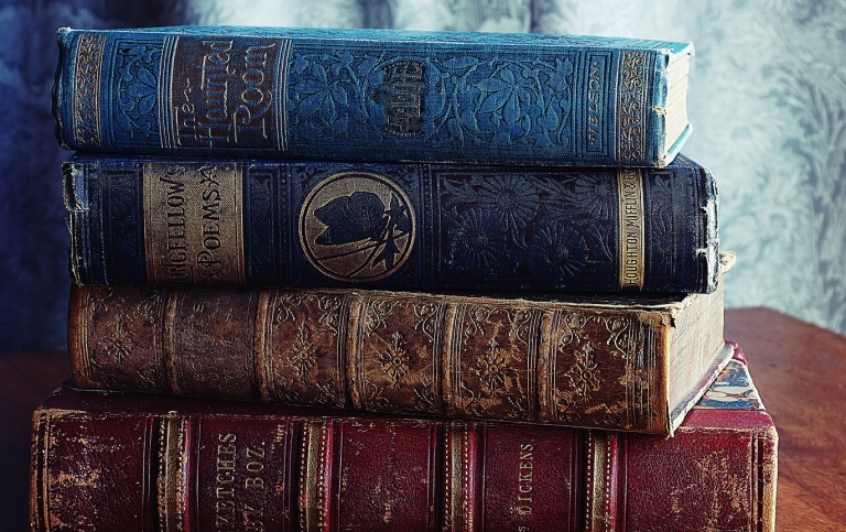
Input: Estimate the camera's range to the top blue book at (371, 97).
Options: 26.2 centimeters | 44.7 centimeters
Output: 44.7 centimeters
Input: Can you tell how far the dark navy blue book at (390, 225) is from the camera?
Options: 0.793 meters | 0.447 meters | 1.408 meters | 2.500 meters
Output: 0.447 meters
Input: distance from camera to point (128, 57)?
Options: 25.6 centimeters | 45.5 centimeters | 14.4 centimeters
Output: 45.5 centimeters
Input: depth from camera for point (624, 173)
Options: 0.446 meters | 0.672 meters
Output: 0.446 meters
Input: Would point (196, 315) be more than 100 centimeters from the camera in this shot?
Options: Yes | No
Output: No
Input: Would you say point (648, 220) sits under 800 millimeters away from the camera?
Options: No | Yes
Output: Yes
